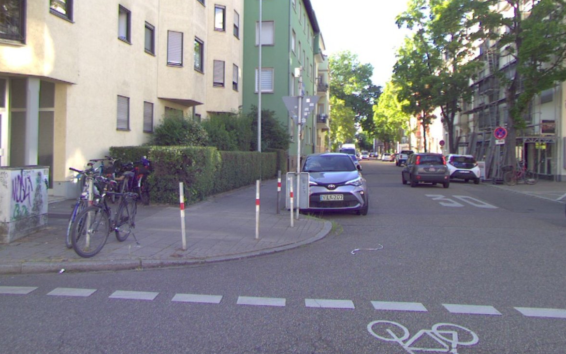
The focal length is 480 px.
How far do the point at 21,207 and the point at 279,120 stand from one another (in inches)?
790

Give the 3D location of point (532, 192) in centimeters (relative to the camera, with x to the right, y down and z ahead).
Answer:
(948, 51, 1898)

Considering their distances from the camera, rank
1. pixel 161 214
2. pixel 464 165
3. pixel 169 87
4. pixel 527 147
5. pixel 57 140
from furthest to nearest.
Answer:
pixel 527 147 → pixel 464 165 → pixel 169 87 → pixel 57 140 → pixel 161 214

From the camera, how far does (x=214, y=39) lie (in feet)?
76.4

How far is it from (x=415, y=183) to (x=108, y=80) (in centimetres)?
1386

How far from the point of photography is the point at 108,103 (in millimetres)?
13888

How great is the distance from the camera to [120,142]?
14724 millimetres

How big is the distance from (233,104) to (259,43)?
7169mm

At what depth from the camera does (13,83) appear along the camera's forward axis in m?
12.0

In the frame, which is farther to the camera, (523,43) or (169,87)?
(523,43)

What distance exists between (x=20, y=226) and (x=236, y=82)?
921 inches

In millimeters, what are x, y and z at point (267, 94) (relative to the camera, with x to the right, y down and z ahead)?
(-1039, -5103, 30392)

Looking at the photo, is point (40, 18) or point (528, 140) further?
point (528, 140)

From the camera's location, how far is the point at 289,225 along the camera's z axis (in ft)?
30.8

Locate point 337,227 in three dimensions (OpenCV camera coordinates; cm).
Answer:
(102, 93, 945)

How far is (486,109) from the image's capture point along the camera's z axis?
37303 millimetres

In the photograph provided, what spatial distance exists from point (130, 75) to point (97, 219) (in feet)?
31.9

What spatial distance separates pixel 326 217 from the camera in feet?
35.8

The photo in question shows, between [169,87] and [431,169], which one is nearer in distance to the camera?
[169,87]

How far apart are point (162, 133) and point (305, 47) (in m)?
29.6

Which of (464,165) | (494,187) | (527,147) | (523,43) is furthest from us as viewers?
(527,147)

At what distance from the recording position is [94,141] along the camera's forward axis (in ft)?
43.4

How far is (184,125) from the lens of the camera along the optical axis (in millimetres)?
16438
